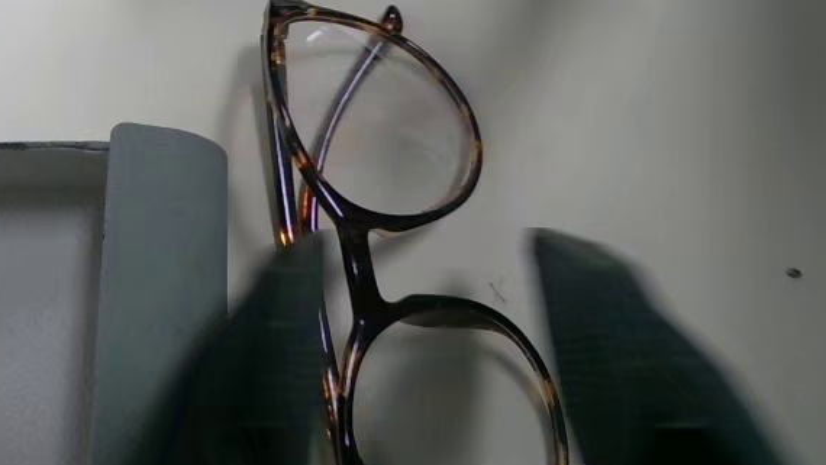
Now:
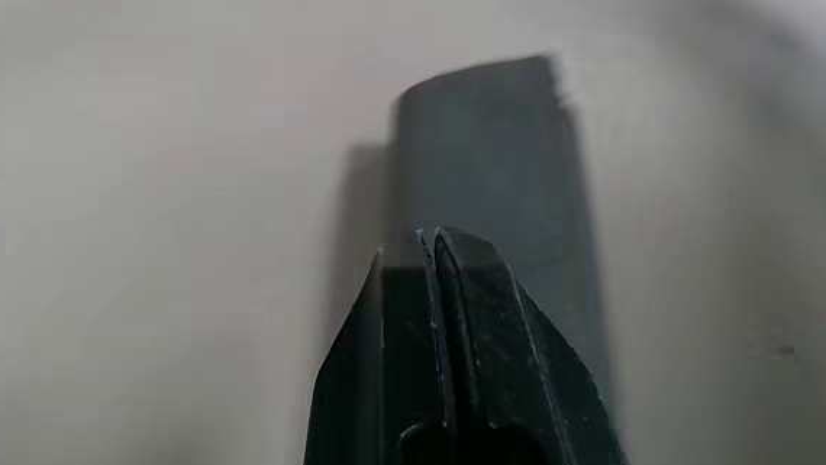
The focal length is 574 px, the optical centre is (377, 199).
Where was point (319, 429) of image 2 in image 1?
on the gripper
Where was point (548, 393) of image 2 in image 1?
on the gripper
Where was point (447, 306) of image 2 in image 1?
on the gripper
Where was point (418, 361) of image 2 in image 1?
on the gripper
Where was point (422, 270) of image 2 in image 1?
on the gripper
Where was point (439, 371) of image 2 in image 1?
on the gripper
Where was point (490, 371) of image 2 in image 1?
on the gripper
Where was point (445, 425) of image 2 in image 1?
on the gripper
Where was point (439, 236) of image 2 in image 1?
on the gripper
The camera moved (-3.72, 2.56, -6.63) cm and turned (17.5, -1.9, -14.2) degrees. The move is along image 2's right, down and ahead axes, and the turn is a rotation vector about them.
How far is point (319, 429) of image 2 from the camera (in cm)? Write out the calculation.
In image 1: it moves with the camera, so can't triangulate
Estimated depth ≈ 6.0 cm
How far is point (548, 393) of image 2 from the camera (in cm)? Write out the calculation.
In image 1: it moves with the camera, so can't triangulate
Estimated depth ≈ 6.0 cm
